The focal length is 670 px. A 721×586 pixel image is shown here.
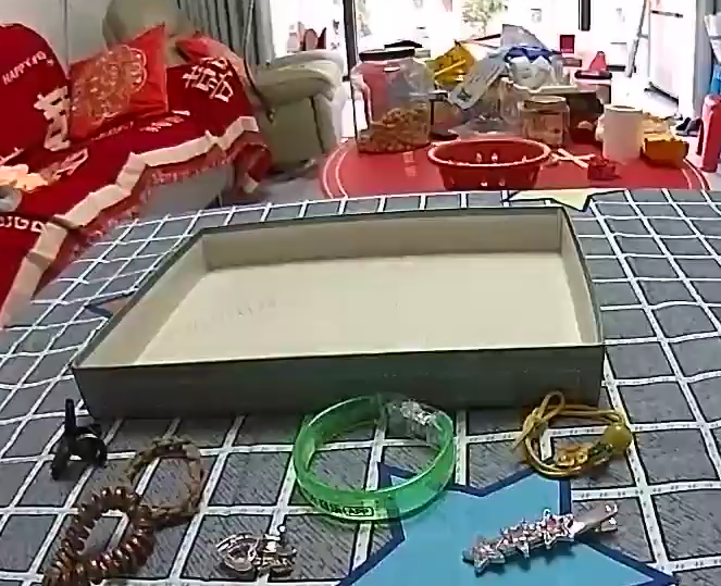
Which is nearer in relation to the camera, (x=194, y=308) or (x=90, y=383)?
(x=90, y=383)

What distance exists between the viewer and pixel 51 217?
1.321m

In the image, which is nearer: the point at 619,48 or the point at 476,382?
the point at 476,382

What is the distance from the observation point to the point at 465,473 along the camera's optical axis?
28.3 cm

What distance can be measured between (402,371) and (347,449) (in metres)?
0.046

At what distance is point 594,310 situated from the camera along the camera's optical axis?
0.336 meters

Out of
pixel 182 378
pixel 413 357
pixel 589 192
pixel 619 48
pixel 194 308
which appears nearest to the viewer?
pixel 413 357

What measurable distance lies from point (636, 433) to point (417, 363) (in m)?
0.110

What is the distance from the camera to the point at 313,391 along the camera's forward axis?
335 mm

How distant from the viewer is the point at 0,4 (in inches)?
90.85

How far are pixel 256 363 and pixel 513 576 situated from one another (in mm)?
166

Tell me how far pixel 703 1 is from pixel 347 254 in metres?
3.334

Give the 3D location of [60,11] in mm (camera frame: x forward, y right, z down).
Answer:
(2738, -1452, -1361)

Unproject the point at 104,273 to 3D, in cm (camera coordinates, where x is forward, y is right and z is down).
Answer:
(60.1, -24.1, -2.7)

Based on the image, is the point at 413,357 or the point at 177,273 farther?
the point at 177,273

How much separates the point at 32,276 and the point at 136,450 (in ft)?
3.325

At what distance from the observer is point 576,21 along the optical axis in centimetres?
445.0

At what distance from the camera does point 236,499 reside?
0.291m

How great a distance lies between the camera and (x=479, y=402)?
1.056ft

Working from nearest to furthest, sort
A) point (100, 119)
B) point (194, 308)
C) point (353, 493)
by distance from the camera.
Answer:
point (353, 493) → point (194, 308) → point (100, 119)

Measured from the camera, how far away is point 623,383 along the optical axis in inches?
12.91

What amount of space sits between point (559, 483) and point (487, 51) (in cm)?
159.6

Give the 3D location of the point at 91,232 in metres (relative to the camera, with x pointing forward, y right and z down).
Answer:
(1.393, -0.593, -0.153)
